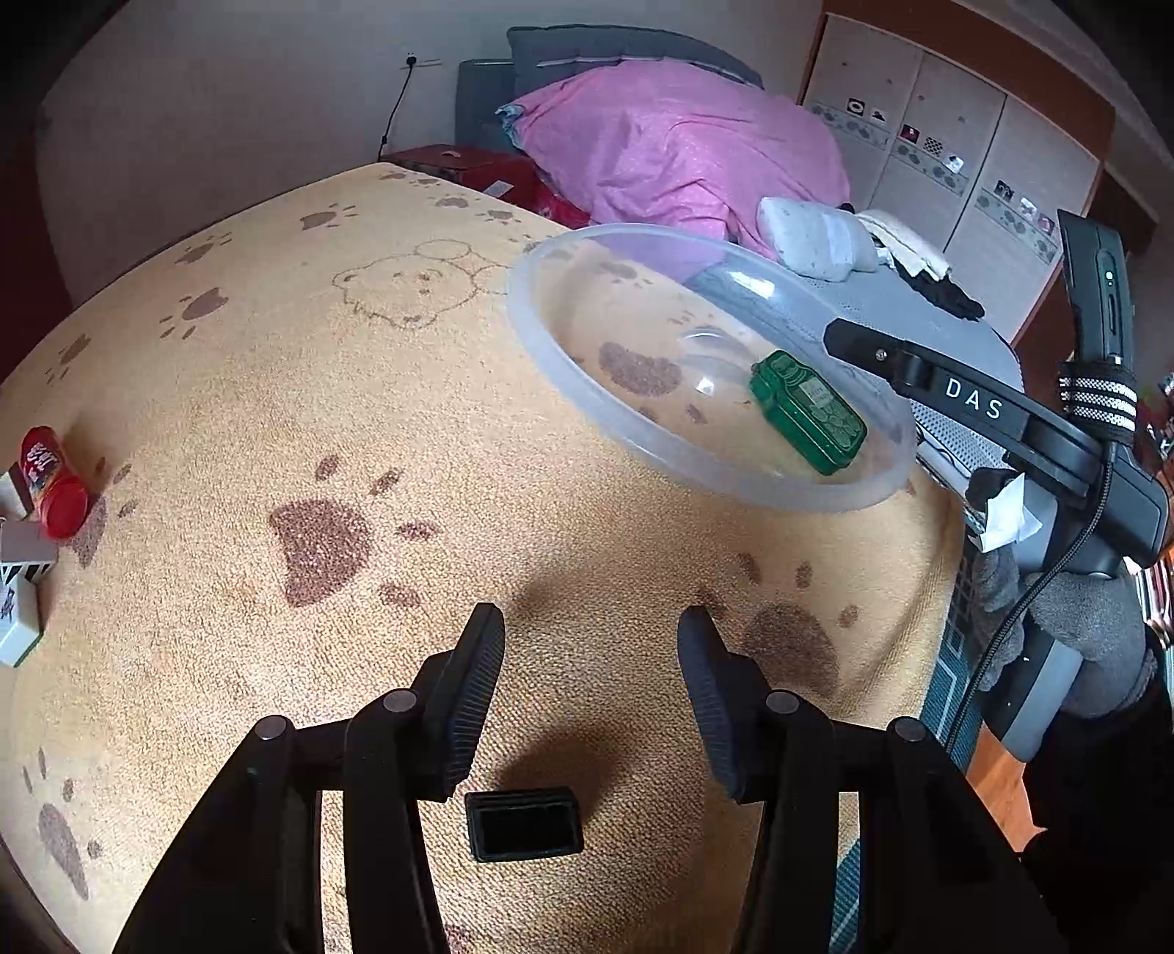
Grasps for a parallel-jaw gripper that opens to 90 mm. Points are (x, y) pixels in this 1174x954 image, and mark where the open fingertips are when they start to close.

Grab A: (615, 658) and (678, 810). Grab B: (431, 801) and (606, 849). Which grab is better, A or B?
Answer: B

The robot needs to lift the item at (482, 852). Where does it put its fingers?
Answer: [[514, 750], [533, 886]]

